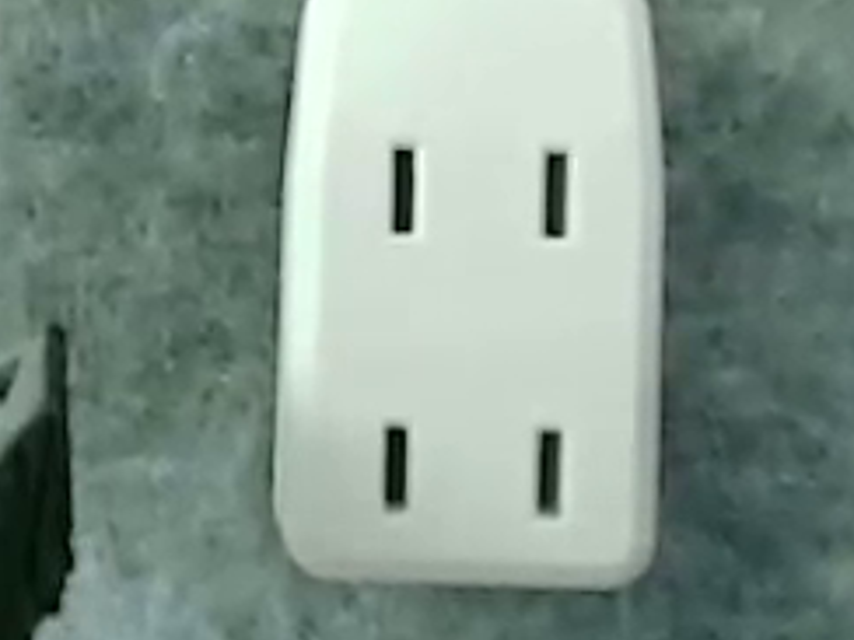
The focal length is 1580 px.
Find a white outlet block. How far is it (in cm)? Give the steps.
Location: (470, 285)
Edge pixels: (280, 230), (662, 242)
Span in the image = √((662 - 280)² + (242 - 230)²) = 382 px
True span ≈ 2.8 cm
Distance from the camera = focal length × true span / span in the image = 1580 × 2.8 / 382 = 11.6 cm
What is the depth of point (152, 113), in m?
0.14
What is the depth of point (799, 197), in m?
0.14
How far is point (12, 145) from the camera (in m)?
0.14
